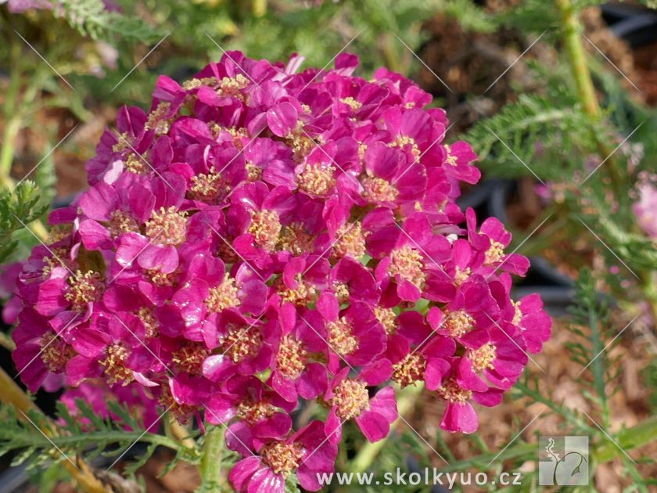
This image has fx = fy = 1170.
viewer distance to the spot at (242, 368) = 14.2 cm
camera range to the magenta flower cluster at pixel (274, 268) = 14.6 cm
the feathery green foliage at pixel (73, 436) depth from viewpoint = 16.2 cm
